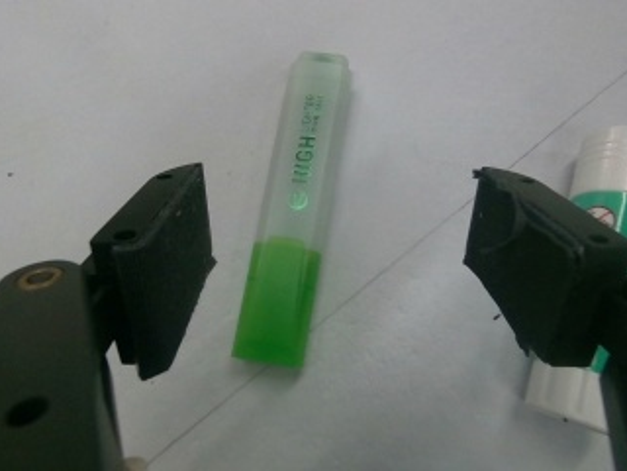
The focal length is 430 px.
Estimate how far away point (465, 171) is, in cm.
16.1
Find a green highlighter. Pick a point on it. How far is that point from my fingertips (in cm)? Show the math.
Where the fingertips would meet: pixel (330, 217), depth ~ 10.8 cm
Green highlighter: pixel (292, 236), depth ~ 14.4 cm
Ahead = object depth - fingertip depth = 14.4 - 10.8 = 3.6 cm
Right of the fingertips ~ -1.1 cm
Down from the fingertips ~ 0.5 cm
Straight-line distance = sqrt(ahead**2 + right**2 + down**2) = sqrt(3.6**2 + (-1.1)**2 + 0.5**2) = 3.8 cm
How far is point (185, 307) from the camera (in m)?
0.10
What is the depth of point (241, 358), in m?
0.14
